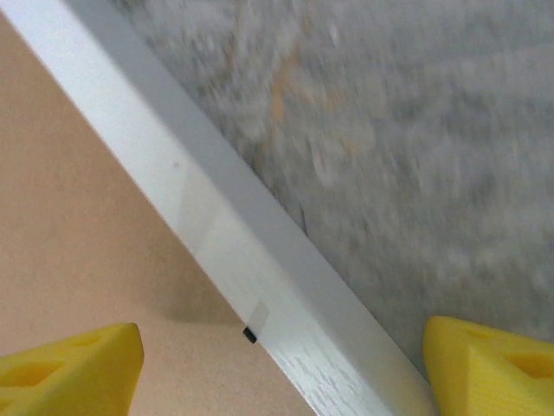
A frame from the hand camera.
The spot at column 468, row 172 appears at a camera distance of 8 centimetres.
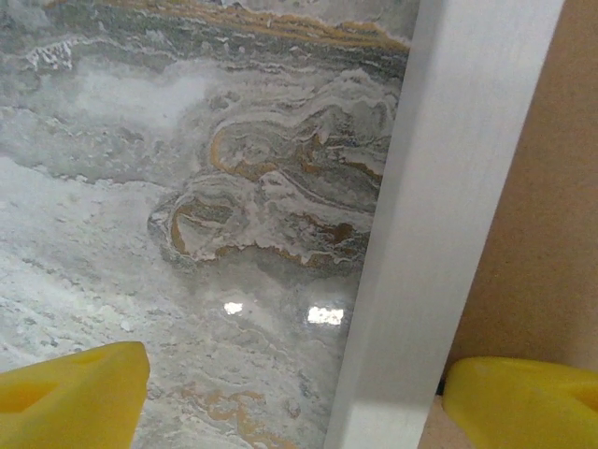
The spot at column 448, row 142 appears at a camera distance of 7 centimetres.
